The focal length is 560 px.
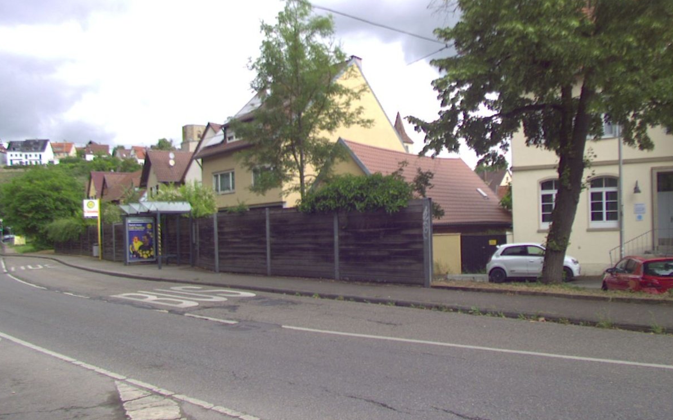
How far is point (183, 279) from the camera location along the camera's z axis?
18.2 metres

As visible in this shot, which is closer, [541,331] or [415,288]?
[541,331]

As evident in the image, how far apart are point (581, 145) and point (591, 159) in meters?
0.42

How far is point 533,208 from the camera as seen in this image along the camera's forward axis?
971 inches

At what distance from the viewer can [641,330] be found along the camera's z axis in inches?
319

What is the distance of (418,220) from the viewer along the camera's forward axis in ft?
43.9

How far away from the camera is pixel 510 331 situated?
27.2 ft

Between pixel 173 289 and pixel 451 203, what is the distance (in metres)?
19.8

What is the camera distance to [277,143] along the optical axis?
17.1 m

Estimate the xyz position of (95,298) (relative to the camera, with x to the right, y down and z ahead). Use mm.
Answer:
(-6581, 2338, 15156)

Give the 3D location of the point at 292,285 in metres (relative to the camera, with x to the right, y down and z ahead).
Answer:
(-1.15, 1.94, 14.75)

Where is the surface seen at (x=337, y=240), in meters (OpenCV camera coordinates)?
(0.01, 0.83, 15.40)

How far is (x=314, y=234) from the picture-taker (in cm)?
1597

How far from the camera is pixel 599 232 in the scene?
77.7ft

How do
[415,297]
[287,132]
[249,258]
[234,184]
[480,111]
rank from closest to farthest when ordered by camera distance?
[415,297]
[480,111]
[287,132]
[249,258]
[234,184]

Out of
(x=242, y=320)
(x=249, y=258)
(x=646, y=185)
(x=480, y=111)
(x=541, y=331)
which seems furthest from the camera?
(x=646, y=185)

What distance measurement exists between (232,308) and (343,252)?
13.9 ft

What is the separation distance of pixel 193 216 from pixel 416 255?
1188 cm

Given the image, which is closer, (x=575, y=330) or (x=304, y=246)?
(x=575, y=330)

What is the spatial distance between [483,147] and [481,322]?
6.80 meters

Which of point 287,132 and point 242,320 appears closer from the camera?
point 242,320

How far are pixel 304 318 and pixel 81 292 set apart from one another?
9.63m

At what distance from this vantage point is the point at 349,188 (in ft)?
48.4
